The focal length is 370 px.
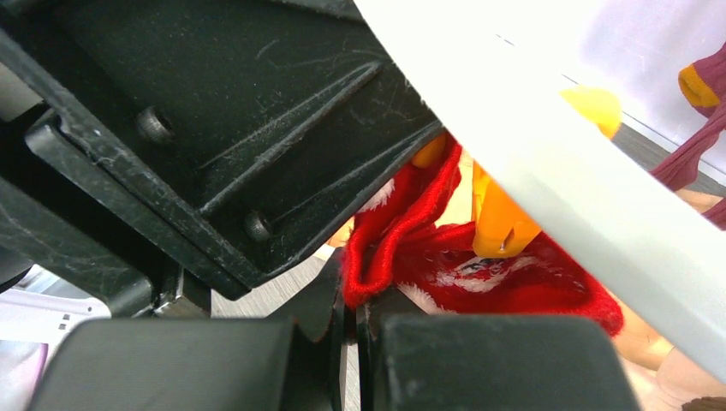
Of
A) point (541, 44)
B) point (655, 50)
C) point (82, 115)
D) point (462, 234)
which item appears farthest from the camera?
point (541, 44)

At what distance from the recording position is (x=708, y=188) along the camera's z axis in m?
0.49

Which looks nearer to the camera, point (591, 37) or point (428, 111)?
point (428, 111)

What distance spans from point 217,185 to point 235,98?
1.7 cm

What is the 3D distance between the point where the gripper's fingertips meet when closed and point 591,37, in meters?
0.58

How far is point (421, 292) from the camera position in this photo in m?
0.11

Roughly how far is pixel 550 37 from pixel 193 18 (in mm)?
677

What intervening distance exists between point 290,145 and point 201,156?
18mm

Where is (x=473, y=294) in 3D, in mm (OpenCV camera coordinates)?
(36, 26, 115)

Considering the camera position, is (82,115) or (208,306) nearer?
(82,115)

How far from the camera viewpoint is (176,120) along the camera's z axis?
6.9 cm

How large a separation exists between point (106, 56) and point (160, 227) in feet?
0.10

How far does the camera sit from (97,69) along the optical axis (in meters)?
0.06

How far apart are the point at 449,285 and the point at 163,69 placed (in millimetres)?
94

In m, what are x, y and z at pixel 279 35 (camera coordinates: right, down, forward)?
(-0.015, -0.032, 0.068)

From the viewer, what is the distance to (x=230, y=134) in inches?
2.93

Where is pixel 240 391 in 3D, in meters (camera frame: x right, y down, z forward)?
(-0.010, 0.015, 0.030)

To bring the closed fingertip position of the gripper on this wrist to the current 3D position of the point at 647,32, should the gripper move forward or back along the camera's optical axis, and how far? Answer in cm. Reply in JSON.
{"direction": "forward", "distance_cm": 31.9}

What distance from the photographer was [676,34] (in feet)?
1.46

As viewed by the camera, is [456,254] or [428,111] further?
[456,254]

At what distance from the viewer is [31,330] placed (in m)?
0.39

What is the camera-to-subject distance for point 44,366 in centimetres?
64.6

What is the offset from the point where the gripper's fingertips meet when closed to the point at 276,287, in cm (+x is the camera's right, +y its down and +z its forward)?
(-12.7, 10.5, 44.3)

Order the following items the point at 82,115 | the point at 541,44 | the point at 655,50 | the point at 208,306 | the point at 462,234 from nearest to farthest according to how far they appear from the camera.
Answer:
1. the point at 82,115
2. the point at 208,306
3. the point at 462,234
4. the point at 655,50
5. the point at 541,44

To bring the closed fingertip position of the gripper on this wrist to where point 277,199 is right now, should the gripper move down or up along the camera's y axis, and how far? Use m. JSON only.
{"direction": "up", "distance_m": 0.020}

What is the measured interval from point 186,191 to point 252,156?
14 millimetres

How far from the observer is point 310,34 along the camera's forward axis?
70mm
